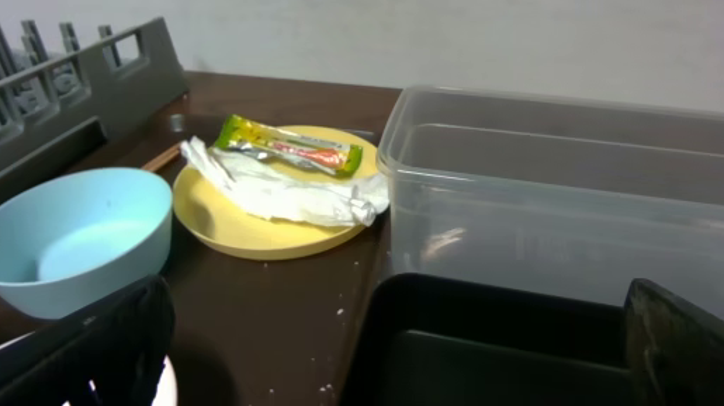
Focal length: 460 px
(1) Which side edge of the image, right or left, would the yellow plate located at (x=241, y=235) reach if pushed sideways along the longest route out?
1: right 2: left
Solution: 1
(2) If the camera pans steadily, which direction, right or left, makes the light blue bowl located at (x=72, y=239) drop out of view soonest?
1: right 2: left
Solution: 1
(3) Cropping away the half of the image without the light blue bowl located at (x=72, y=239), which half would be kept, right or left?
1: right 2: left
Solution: 2
